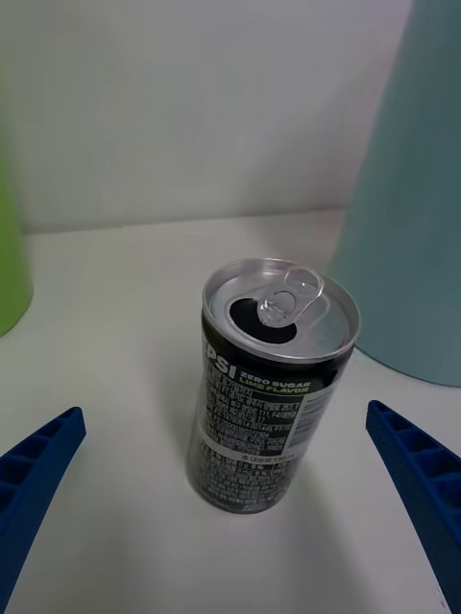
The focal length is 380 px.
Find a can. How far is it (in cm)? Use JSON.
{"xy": [274, 384], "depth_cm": 11.1}
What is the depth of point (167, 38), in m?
0.29
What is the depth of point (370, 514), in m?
0.17
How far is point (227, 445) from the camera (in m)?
0.14
